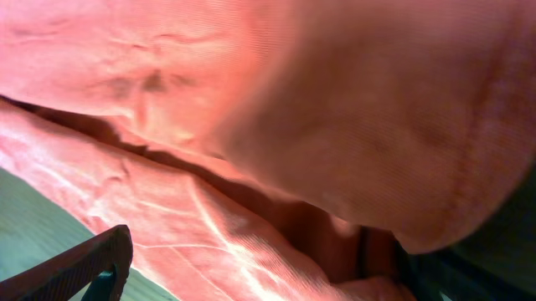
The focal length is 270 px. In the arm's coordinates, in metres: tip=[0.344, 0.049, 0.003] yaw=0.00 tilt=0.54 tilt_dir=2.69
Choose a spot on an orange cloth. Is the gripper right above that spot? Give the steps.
Orange cloth: at (198, 142)
Spot straight below the gripper: (268, 245)
Gap right in the picture ≈ -0.039 m
Gap up in the picture ≈ 0.032 m
Picture right, in the arm's axes = (cos(yaw), sin(yaw)) = (cos(0.00), sin(0.00)) = (1.000, 0.000)
Picture up, in the arm's axes = (-sin(yaw), cos(yaw)) = (0.000, 1.000)
Move = gap right × picture right + gap up × picture up = -0.039 × (1.000, 0.000) + 0.032 × (0.000, 1.000) = (-0.039, 0.032) m
Target = tip + move = (0.344, 0.049) + (-0.039, 0.032) = (0.305, 0.081) m
Distance to move = √((-0.039)² + 0.032²) = 0.050 m
Lined up (within 0.02 m)? 0.050 ≥ 0.02, so no
